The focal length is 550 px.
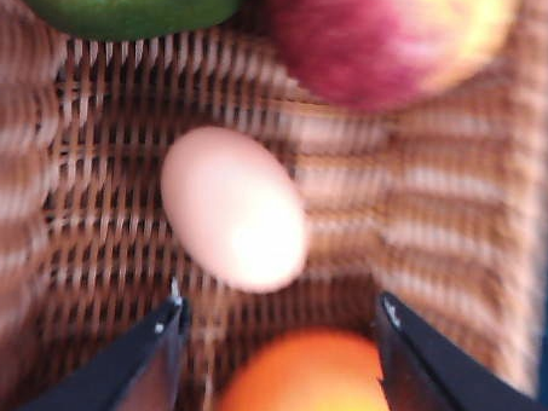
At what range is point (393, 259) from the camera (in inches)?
8.73

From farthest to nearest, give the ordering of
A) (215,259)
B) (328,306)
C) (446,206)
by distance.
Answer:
(328,306) > (446,206) > (215,259)

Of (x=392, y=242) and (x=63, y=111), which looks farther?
(x=392, y=242)

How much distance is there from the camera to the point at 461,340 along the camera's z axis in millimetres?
198

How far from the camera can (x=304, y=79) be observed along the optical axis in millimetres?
177

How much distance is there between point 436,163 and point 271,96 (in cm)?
6.8

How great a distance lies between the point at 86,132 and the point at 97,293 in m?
0.060

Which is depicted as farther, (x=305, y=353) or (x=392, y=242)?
(x=392, y=242)

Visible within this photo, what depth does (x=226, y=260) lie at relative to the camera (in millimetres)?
178

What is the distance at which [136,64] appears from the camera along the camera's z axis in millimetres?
201

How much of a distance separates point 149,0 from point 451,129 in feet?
0.377

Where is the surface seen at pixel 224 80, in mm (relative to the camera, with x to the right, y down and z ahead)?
(-19, -48, 208)

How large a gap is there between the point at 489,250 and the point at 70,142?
0.499ft

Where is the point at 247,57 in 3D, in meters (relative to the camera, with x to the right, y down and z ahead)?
(-0.010, -0.057, 0.209)

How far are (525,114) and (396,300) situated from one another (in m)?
0.093

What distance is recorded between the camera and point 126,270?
0.687 feet

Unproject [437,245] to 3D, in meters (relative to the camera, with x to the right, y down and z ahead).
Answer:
(0.061, 0.015, 0.206)

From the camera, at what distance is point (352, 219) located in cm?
22.5

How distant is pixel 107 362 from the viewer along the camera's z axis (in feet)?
0.316

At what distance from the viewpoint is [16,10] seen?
0.172 metres

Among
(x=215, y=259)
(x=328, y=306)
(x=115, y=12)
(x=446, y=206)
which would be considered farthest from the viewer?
(x=328, y=306)

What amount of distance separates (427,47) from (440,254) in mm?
85
